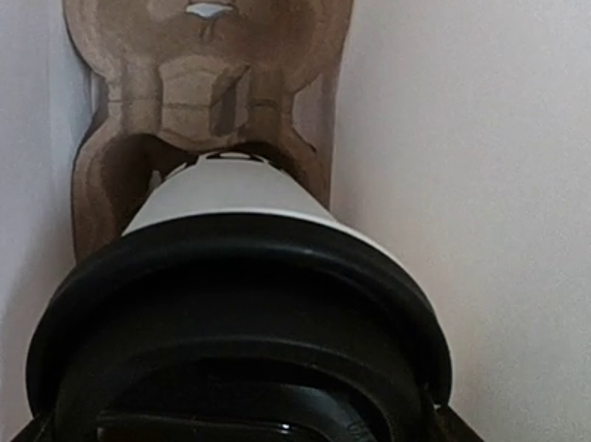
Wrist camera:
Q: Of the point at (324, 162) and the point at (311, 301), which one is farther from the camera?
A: the point at (324, 162)
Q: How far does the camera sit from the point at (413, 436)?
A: 0.081 metres
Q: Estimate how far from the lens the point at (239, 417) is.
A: 0.074 metres
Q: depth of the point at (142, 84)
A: 0.180 metres
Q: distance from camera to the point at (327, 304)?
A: 0.080 metres
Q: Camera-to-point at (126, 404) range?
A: 0.073 metres
